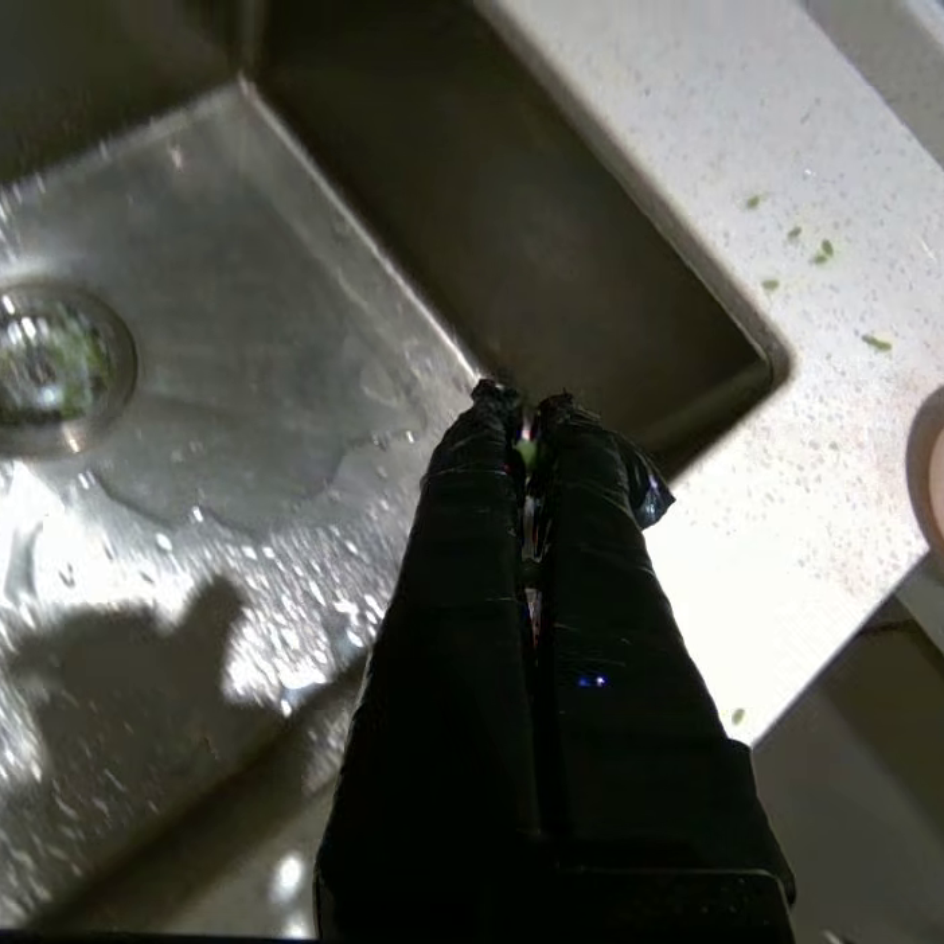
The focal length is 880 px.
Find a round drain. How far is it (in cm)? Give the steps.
Location: (32, 361)
Endpoints: (33, 285), (33, 455)
Apparent size = 455 − 285 = 170 px
Real size ≈ 10.6 cm
Distance from the camera = focal length × real size ÷ apparent size = 880 × 10.6 ÷ 170 = 54.9 cm
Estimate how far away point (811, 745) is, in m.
0.602
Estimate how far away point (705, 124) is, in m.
0.432
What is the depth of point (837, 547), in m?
0.388
